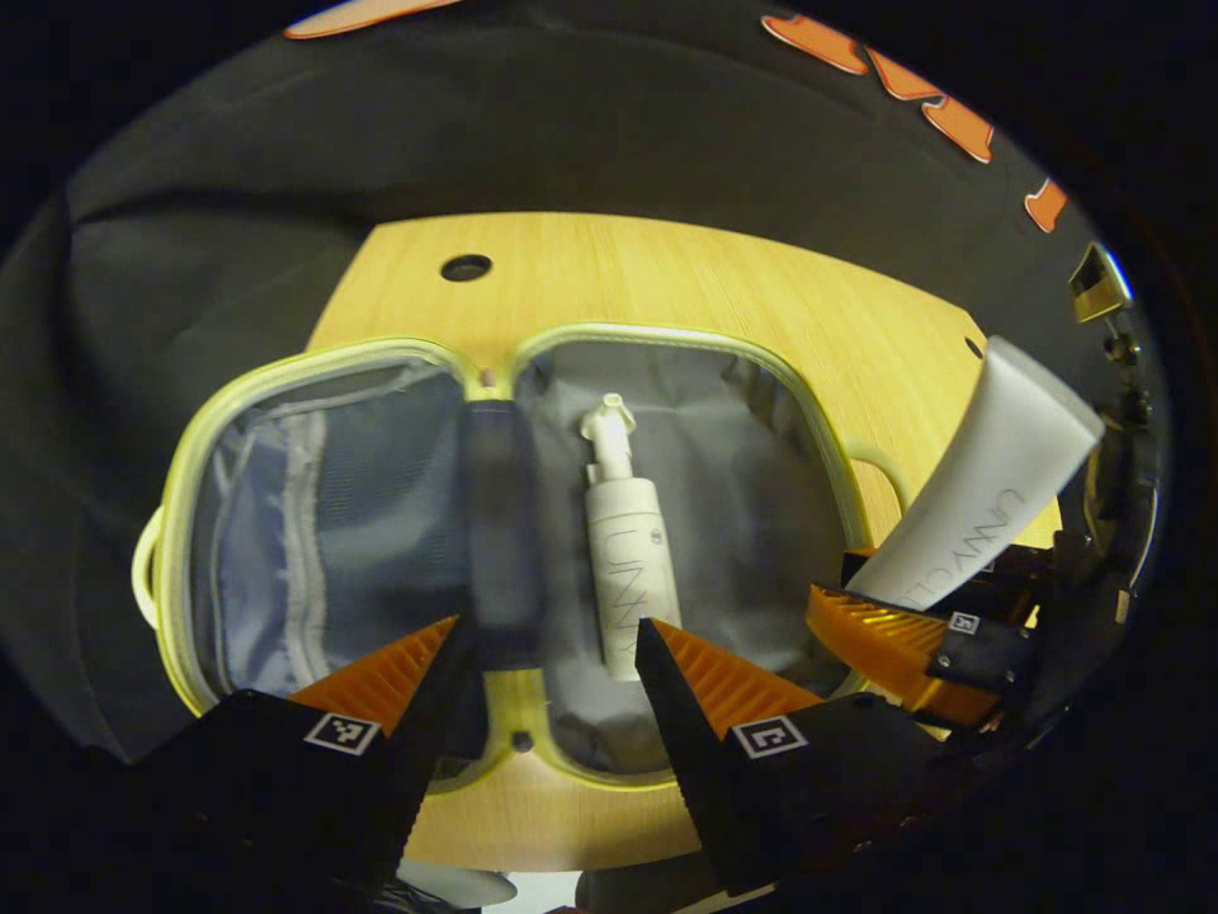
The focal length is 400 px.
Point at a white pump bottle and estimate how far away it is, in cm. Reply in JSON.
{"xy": [627, 560], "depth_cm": 21.3}
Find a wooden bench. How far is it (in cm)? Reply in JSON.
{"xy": [659, 274], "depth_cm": 38.9}
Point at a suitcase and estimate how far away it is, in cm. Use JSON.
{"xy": [506, 381], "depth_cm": 22.5}
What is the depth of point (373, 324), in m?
0.34
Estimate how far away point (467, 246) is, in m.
0.39
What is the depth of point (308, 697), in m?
0.07
